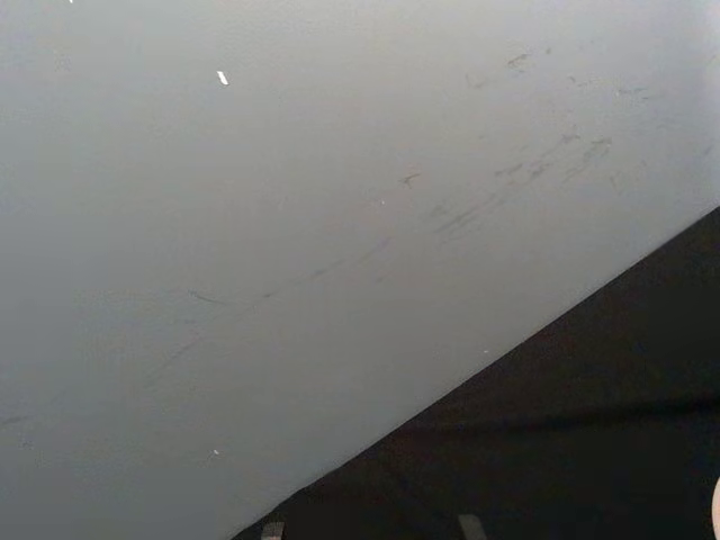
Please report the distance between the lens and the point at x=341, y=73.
About 36.7 centimetres
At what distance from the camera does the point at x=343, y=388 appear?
About 41.9 centimetres
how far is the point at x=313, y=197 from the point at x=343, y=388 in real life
About 18.1 centimetres
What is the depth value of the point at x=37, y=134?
About 30.6 centimetres
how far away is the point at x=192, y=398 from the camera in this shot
About 38.3 centimetres
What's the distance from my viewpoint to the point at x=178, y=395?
About 37.8 centimetres
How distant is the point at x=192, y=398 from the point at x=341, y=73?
About 30.4 centimetres
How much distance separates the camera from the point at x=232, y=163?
About 35.3 centimetres
